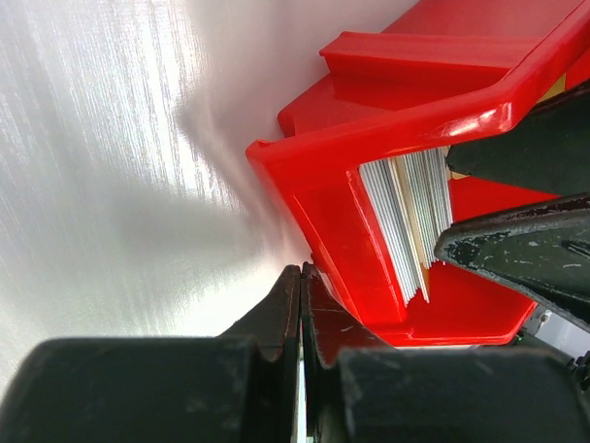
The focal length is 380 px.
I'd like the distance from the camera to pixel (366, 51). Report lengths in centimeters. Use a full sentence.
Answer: Pixel (366, 51) appears at a camera distance of 12.3 centimeters.
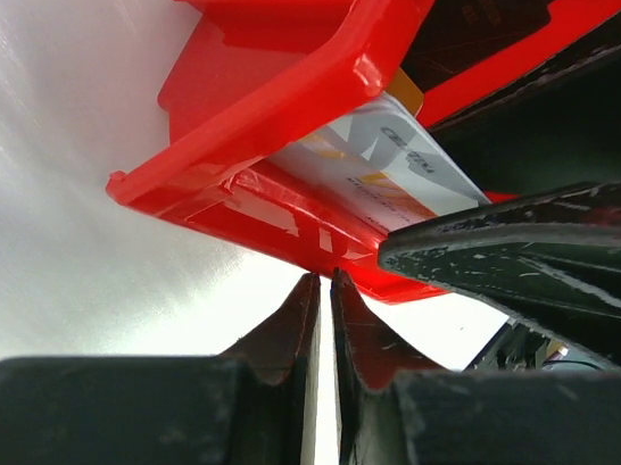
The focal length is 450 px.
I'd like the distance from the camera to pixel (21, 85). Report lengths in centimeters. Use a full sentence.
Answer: Pixel (21, 85) appears at a camera distance of 10.0 centimeters.
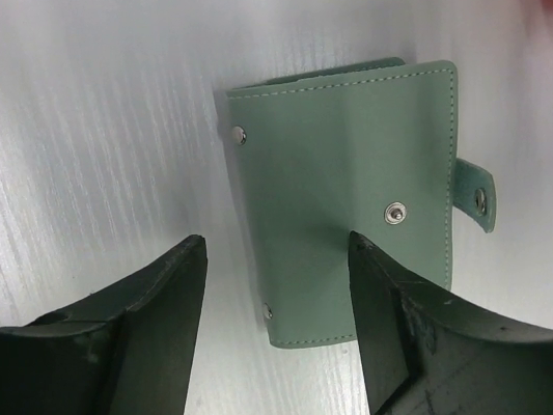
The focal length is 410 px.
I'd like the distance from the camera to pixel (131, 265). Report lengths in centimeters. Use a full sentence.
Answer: Pixel (131, 265) appears at a camera distance of 15.3 centimeters.
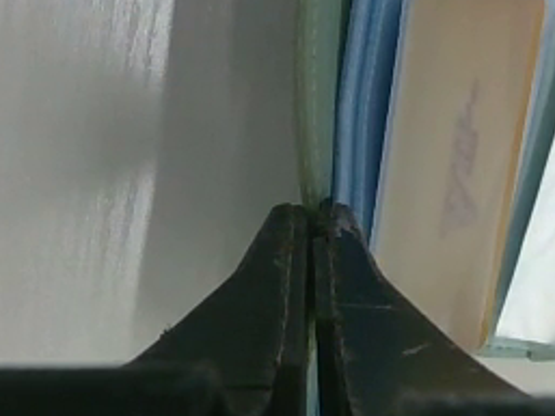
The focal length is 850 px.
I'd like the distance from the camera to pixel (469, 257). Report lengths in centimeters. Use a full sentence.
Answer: Pixel (469, 257) appears at a camera distance of 18.3 centimeters.
